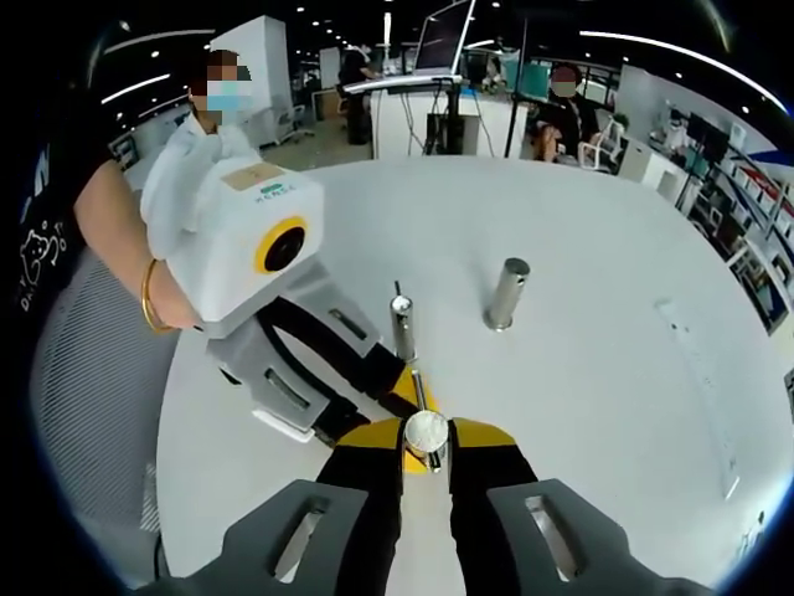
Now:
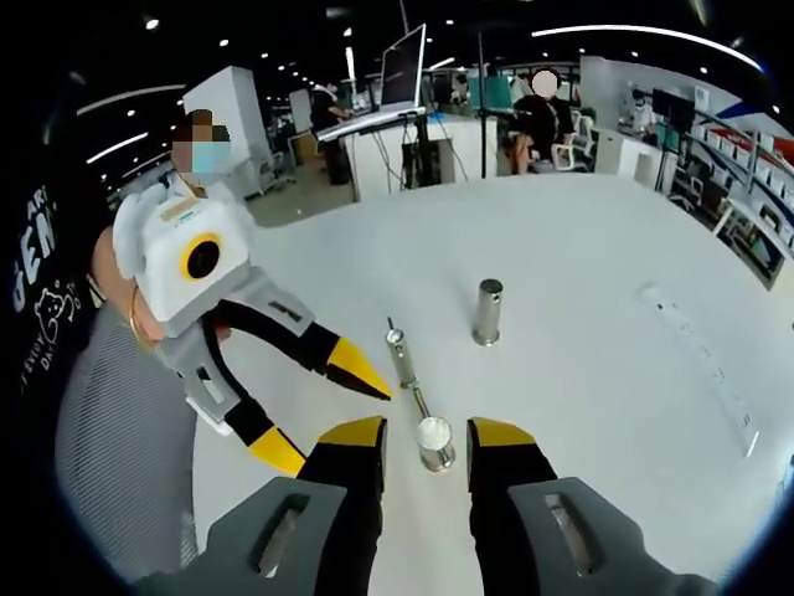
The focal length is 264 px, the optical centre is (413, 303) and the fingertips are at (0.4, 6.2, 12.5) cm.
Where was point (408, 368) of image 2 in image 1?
[409, 342]
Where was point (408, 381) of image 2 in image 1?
[407, 357]
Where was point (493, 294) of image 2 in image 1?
[518, 276]
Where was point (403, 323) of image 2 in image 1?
[413, 292]
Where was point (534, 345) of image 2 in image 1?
[546, 339]
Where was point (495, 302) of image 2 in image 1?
[518, 284]
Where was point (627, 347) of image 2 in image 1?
[635, 359]
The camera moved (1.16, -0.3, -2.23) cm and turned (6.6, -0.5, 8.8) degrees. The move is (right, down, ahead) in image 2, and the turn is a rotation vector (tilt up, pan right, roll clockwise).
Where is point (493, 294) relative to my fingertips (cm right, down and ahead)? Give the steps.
In image 1: (518, 276)
Lens distortion: too large to triangulate
Depth by eye ≈ 19.9 cm
Right of the camera ≈ 6.2 cm
Down from the camera ≈ -0.7 cm
From the fingertips = (right, down, depth) - fingertips = (6.2, -0.7, 19.9) - (0.4, 6.2, 12.5) = (5.8, -6.9, 7.4) cm
Would the fingertips close on that exact spot? no
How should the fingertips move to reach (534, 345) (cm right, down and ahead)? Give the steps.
In image 1: (546, 339)
Lens distortion: too large to triangulate
Depth by eye ≈ 23.0 cm
Right of the camera ≈ 11.5 cm
Down from the camera ≈ 4.0 cm
From the fingertips = (right, down, depth) - fingertips = (11.5, 4.0, 23.0) - (0.4, 6.2, 12.5) = (11.1, -2.2, 10.5) cm
Would the fingertips close on that exact spot? no
